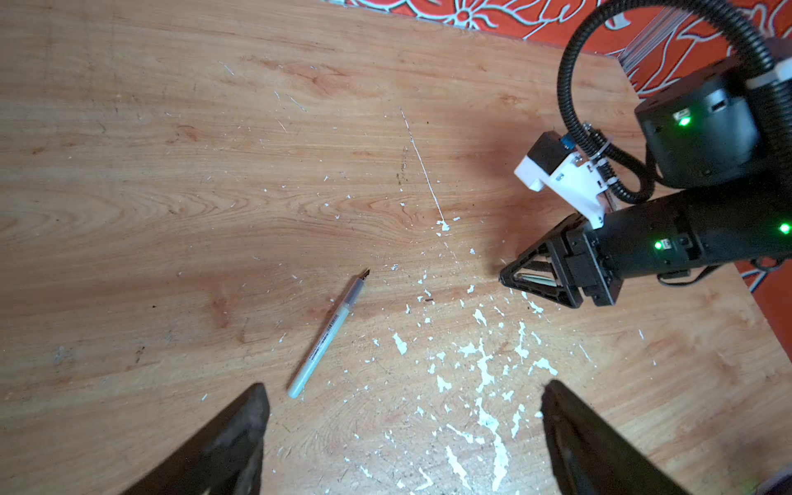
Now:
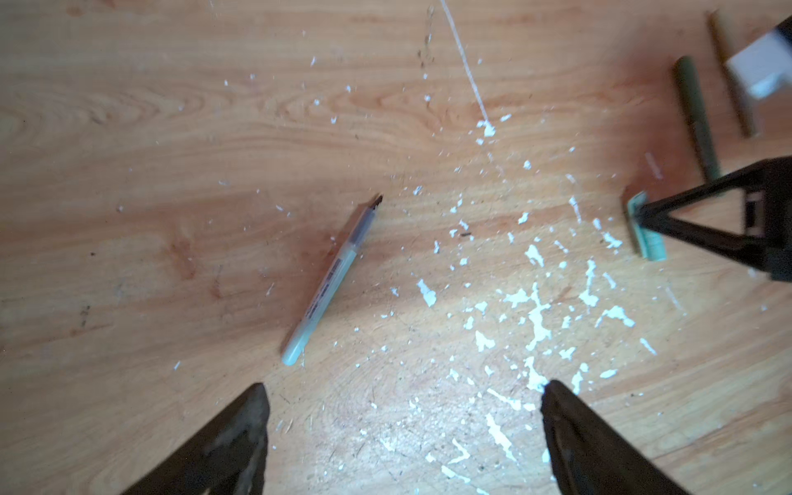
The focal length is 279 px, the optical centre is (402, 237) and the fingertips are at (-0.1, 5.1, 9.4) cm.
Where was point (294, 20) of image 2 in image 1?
[315, 152]
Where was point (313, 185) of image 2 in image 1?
[320, 261]
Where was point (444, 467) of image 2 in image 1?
[412, 493]
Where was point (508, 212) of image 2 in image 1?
[460, 284]
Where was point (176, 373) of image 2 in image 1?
[203, 404]
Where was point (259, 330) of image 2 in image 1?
[271, 370]
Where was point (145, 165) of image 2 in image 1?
[202, 243]
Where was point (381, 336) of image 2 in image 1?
[365, 377]
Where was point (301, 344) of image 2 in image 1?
[303, 382]
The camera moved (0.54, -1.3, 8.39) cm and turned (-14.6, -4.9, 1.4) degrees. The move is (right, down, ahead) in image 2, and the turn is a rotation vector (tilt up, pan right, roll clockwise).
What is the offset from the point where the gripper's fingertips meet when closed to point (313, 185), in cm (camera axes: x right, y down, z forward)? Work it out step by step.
Same point in image 1: (320, 261)
Lens distortion: small
Without the rotation = (320, 261) rotated by (14.6, 4.9, -1.4) degrees = (345, 191)
Disparity in x = 345 − 313 = 32 px
Pixels from centre = 345 − 402 = -57 px
Depth = (focal length × move right − pixels from centre × move ahead) / disparity = (279 × 0.54 − (-57) × 8.39) / 32 = (150.66 − (-478.23)) / 32 = 628.89 / 32 = 19.7 cm
Right of the camera ≈ -6.3 cm
Down from the camera ≈ -3.5 cm
Offset = (right, down, depth) − fingertips = (-6.3, -3.5, 19.7) − (-0.1, 5.1, 9.4) = (-6.2, -8.6, 10.3) cm
If I closed now, would that point be between the fingertips? no
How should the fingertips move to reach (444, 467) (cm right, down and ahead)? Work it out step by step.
Same point in image 1: (412, 493)
Lens distortion: small
Without the rotation = (412, 493) rotated by (14.6, 4.9, -1.4) degrees = (437, 386)
Disparity in y = 386 − 467 = -81 px
Pixels from centre = 386 − 237 = 149 px
Depth = (focal length × move down − pixels from centre × move ahead) / disparity = (279 × (-1.3) − 149 × 8.39) / (-81) = (-362.7 − 1250.11) / (-81) = -1612.81 / (-81) = 19.9 cm
Right of the camera ≈ 3.0 cm
Down from the camera ≈ 15.4 cm
Offset = (right, down, depth) − fingertips = (3.0, 15.4, 19.9) − (-0.1, 5.1, 9.4) = (3.1, 10.3, 10.5) cm
If I closed now, would that point be between the fingertips? no
